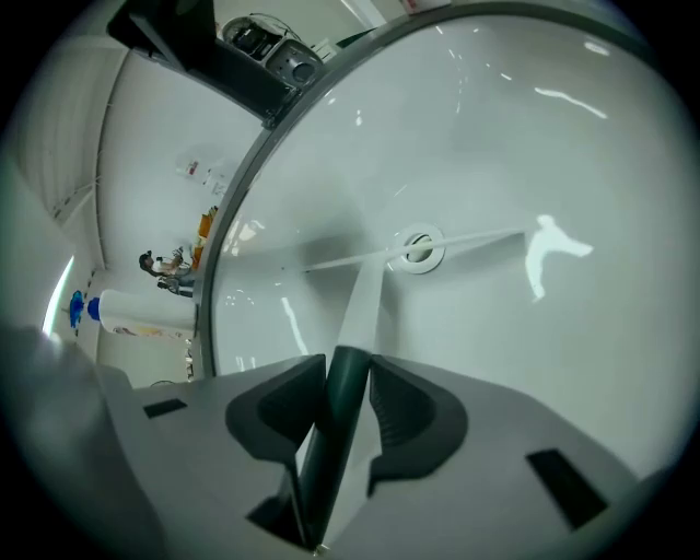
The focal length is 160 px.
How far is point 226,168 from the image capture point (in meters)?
1.68

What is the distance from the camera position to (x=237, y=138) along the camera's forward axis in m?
1.50

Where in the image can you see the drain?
(421,247)

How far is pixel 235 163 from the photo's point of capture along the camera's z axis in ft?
5.72
